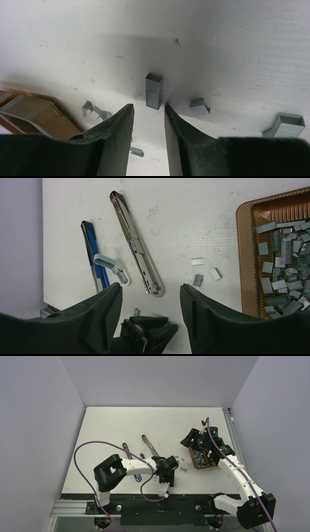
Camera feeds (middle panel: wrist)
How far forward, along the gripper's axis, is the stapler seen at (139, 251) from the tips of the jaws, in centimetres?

~17.8 cm

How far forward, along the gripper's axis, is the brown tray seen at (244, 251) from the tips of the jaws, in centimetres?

~7.9 cm

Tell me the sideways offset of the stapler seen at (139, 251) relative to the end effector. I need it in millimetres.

Left by 30 mm

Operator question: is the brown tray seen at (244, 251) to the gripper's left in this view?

No

